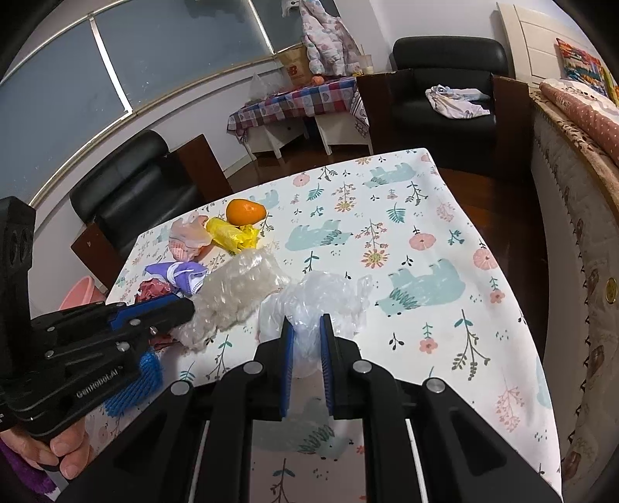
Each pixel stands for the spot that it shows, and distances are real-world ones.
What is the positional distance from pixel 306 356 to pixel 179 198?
1214mm

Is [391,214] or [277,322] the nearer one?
[277,322]

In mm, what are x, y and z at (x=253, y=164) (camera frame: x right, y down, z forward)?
(-503, -910, 2031)

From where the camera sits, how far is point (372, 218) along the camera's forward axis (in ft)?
0.71

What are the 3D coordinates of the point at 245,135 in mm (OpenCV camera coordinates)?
(-567, -1156, 1888)

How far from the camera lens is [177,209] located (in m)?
1.05

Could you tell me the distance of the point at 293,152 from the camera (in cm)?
188.4

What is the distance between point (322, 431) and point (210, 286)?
13.8cm

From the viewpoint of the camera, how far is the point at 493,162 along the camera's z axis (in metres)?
0.80

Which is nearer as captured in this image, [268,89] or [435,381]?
[435,381]

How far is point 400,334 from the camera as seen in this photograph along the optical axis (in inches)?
5.35

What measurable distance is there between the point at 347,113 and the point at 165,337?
1.49 m

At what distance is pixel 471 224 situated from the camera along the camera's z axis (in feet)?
0.54

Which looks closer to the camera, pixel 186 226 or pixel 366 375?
pixel 366 375

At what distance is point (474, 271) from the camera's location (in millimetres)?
139

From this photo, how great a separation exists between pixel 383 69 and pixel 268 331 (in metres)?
1.89

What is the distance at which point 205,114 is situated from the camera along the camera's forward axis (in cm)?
159.8

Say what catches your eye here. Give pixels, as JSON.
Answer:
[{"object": "clear plastic bag", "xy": [320, 298]}]
